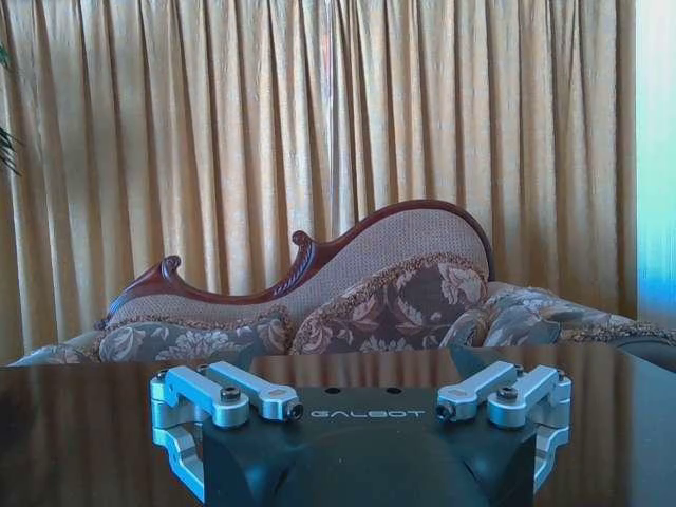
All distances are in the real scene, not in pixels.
Measured point to point, point (104,104) and point (483,41) are 2.10 meters apart.
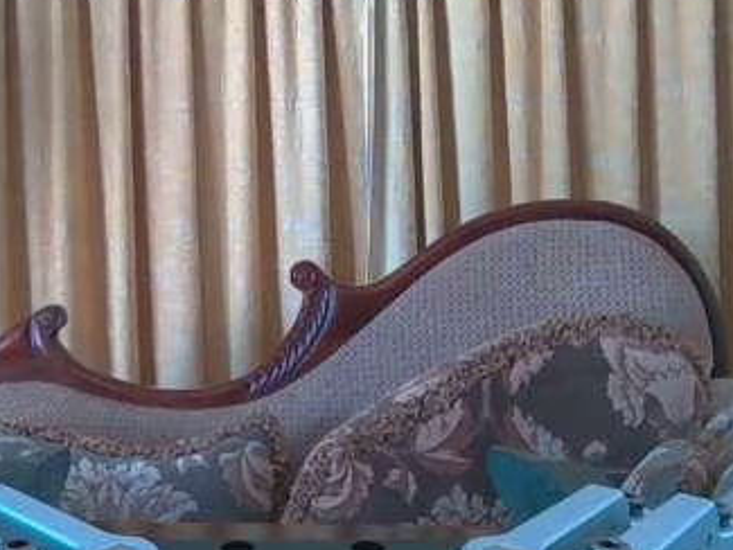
Measured point to point, point (64,237) and point (262,323) are 0.60 meters apart.
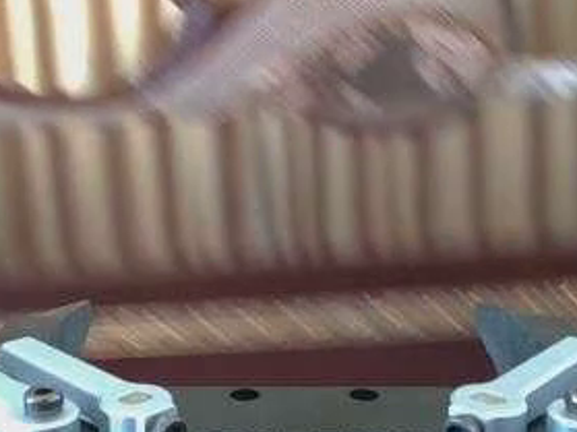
Measured point to point, point (214,125) and point (116,50) are 1.02 meters apart.
